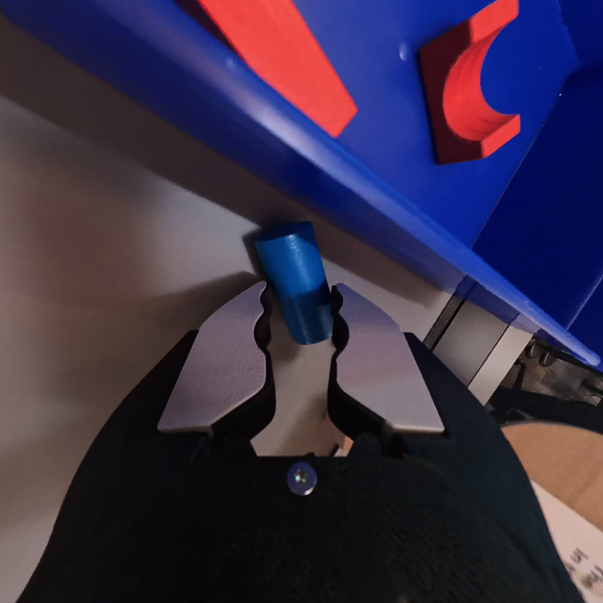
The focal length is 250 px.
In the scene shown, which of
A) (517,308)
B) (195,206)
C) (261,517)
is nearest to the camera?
(261,517)

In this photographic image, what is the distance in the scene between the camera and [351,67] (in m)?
0.13

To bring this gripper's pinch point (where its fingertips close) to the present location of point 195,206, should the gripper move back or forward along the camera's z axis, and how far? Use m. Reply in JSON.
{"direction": "back", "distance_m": 0.022}

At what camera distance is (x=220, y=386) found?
0.239 feet

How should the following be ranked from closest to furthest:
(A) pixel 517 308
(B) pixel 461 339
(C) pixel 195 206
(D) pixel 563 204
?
(A) pixel 517 308 < (C) pixel 195 206 < (D) pixel 563 204 < (B) pixel 461 339

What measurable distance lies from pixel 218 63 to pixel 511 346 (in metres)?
0.38

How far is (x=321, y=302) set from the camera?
0.436ft

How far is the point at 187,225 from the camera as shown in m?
0.12

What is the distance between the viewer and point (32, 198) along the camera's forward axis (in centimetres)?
9.9

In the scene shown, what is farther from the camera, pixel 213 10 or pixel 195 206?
pixel 195 206

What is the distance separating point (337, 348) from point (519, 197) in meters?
0.20

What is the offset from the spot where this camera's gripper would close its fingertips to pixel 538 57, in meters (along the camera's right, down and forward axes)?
(0.158, -0.155, 0.024)

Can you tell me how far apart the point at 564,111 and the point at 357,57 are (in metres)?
0.17

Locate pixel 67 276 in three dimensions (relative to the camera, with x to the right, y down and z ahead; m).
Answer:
(-0.104, -0.011, 0.112)

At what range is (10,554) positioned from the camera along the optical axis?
0.14m

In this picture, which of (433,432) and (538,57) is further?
(538,57)

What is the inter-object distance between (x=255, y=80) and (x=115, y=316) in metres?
0.13

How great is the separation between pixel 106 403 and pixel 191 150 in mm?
137

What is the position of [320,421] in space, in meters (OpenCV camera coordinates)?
(0.016, 0.100, 0.210)

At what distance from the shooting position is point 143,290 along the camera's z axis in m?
0.13

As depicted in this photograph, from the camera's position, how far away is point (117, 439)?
6.0 cm

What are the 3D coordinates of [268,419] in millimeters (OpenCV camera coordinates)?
(-10, 36, 78)

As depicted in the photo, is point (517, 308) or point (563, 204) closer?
point (517, 308)

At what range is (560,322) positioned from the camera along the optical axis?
0.503ft

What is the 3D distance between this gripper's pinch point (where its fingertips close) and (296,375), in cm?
7.2

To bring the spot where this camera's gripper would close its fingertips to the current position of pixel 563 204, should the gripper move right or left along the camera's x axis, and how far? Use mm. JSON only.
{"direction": "right", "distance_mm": 174}

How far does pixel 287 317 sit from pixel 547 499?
0.14 m
